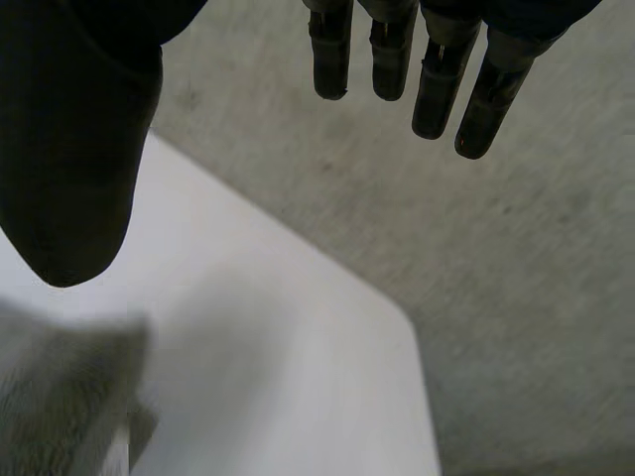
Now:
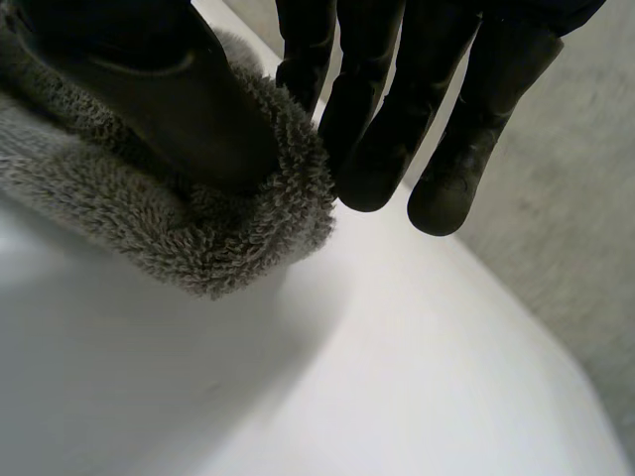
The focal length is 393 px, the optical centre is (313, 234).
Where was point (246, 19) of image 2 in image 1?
out of view
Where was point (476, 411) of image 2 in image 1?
out of view
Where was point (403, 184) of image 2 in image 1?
[194, 166]
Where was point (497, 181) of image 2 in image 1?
[293, 146]
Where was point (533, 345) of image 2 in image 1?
[335, 327]
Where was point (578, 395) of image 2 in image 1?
[388, 363]
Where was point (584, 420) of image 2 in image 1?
[382, 398]
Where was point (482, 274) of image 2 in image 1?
[291, 252]
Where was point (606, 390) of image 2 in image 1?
[435, 331]
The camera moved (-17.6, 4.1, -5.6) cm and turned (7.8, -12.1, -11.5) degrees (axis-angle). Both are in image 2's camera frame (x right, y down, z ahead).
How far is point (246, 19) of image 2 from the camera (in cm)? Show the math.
Same point in image 1: out of view, so can't triangulate
Depth ≈ 68.4 cm
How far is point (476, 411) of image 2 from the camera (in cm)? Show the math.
Same point in image 1: out of view, so can't triangulate
Depth ≈ 24.3 cm
